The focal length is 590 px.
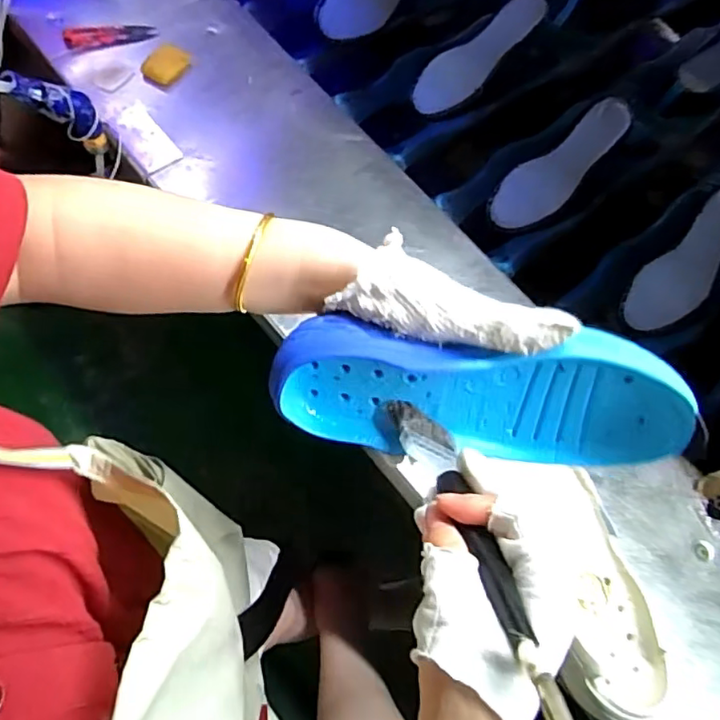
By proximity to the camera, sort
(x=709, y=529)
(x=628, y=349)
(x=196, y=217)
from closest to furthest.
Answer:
(x=628, y=349), (x=196, y=217), (x=709, y=529)

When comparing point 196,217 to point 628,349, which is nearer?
point 628,349

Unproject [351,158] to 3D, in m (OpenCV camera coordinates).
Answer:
(-0.010, -0.230, 0.671)

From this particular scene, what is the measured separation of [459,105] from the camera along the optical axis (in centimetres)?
78.5

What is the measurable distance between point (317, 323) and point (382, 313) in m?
0.04

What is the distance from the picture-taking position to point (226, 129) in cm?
67.3

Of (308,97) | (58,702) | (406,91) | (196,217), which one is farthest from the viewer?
(406,91)

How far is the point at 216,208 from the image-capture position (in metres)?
0.34

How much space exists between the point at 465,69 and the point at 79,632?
0.77m

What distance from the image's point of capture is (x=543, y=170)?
72.2 cm

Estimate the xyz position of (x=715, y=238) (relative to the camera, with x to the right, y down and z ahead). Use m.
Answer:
(0.420, -0.144, 0.695)

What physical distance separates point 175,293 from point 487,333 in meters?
0.18

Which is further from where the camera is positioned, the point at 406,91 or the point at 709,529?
the point at 406,91

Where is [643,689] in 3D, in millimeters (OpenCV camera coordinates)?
(222, 258, 460)

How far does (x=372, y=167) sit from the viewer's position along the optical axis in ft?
2.18

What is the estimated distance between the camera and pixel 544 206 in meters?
0.72

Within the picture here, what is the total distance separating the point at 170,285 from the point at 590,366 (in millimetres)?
241

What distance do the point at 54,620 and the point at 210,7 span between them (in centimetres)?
74.9

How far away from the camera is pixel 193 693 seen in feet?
0.84

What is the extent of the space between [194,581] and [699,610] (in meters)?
0.48

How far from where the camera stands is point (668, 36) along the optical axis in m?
1.12

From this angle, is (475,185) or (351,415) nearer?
(351,415)

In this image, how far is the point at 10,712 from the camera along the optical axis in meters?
0.20
